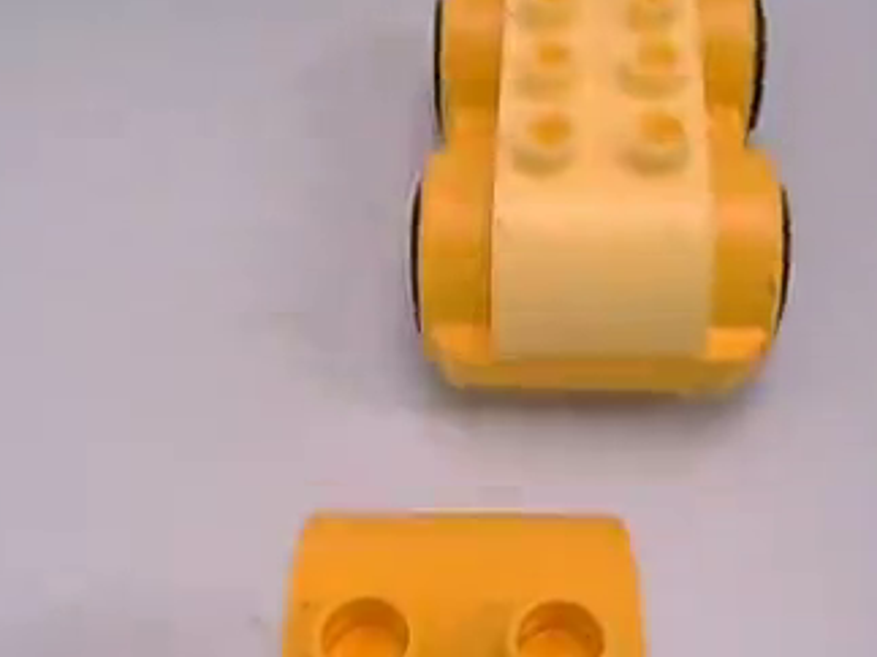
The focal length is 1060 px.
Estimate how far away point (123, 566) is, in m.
0.168
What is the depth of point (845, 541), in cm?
16.3
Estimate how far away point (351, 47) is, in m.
0.228
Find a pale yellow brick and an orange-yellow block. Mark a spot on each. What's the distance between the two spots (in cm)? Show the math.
Pale yellow brick: pixel (601, 291), depth ~ 15.4 cm
Orange-yellow block: pixel (462, 644), depth ~ 9.1 cm
Difference in the image plane ~ 4.2 cm
Depth difference = 15.4 - 9.1 = 6.3 cm
Distance = sqrt(difference in the image plane**2 + depth difference**2) = sqrt(4.2**2 + 6.3**2) = 7.6 cm
